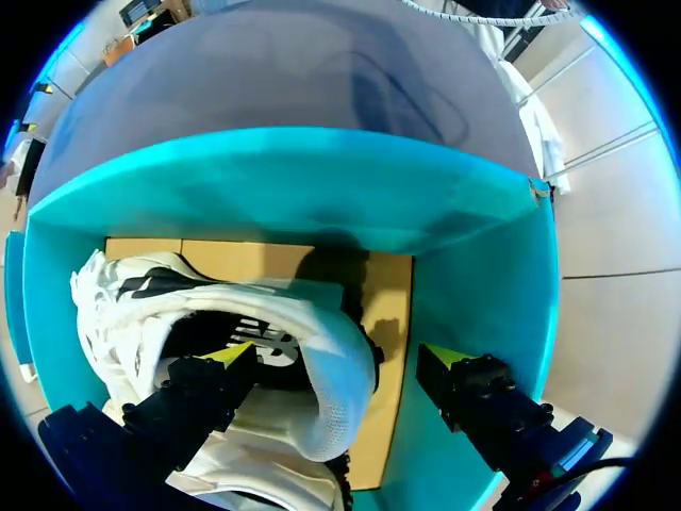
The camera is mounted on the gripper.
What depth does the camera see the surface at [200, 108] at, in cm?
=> About 19 centimetres
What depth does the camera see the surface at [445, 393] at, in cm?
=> About 7 centimetres
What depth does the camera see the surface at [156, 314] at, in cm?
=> About 7 centimetres
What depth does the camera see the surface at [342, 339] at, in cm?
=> About 9 centimetres
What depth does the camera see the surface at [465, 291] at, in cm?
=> About 11 centimetres
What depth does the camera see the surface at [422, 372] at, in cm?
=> About 9 centimetres
